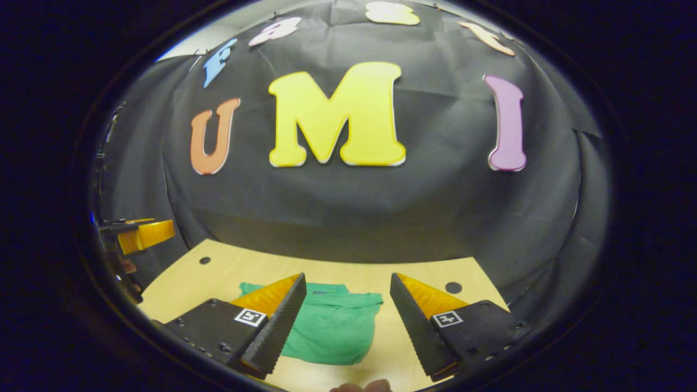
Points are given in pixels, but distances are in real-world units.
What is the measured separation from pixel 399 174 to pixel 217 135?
57.6 cm

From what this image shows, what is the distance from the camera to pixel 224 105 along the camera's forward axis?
0.375 metres

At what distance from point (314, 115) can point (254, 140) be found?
19.2 cm

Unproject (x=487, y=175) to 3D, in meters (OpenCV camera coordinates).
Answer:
(0.356, -0.075, 0.342)

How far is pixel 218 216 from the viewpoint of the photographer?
506 millimetres

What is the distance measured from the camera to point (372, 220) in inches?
17.28

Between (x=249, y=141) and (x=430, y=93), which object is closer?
(x=430, y=93)

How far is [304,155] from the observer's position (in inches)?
16.02

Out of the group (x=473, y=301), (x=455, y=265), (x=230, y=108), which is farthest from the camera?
(x=455, y=265)

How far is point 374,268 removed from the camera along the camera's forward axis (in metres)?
0.519

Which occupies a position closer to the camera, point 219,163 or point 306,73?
point 306,73

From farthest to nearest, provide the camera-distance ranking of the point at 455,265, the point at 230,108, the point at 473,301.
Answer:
1. the point at 455,265
2. the point at 230,108
3. the point at 473,301

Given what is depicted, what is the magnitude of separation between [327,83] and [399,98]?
183 millimetres

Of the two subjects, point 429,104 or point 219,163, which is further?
point 219,163

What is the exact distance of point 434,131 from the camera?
337 mm

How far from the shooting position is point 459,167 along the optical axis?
35.1cm

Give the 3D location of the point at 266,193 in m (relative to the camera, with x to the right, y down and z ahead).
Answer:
(-0.237, -0.022, 0.452)

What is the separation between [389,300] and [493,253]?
1.390 ft

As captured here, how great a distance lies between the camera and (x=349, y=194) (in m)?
0.420

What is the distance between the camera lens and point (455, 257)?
1.626ft

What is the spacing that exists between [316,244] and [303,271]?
115mm

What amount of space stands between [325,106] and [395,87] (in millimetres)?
177

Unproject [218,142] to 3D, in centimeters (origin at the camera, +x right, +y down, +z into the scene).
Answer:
(-42.7, -21.4, 41.5)
